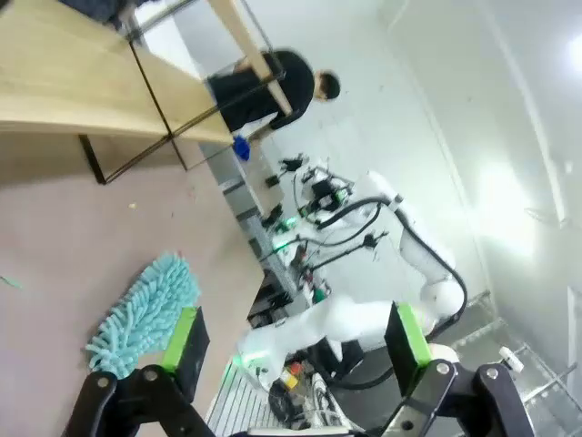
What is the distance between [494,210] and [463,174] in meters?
0.555

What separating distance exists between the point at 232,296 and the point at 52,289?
0.535m

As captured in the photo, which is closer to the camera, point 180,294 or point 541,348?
point 180,294

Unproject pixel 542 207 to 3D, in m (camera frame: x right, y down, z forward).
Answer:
(1.956, -0.131, 2.053)

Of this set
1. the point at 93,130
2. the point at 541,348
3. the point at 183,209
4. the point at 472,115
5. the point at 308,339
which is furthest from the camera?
the point at 541,348

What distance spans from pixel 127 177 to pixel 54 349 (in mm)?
386

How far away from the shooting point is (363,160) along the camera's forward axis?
11.507 ft

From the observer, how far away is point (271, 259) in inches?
82.42

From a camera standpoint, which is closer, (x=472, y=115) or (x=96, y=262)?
(x=96, y=262)

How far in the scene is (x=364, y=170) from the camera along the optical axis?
3.536 metres

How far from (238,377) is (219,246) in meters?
0.405

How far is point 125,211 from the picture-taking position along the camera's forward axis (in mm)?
541

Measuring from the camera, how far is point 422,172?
11.362ft

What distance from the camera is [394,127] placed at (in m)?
3.376

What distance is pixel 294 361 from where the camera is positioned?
1140 mm

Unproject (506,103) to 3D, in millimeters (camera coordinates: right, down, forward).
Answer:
(1555, -875, 1932)

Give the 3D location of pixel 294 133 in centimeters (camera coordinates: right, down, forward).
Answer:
(2.3, -98.1, 349.3)

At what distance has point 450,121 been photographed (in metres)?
2.952

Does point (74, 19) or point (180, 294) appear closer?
point (74, 19)

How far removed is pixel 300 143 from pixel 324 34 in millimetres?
1258

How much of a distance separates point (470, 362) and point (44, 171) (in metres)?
3.908

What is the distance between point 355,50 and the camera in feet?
10.481

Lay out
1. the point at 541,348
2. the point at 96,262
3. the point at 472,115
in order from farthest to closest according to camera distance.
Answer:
the point at 541,348
the point at 472,115
the point at 96,262
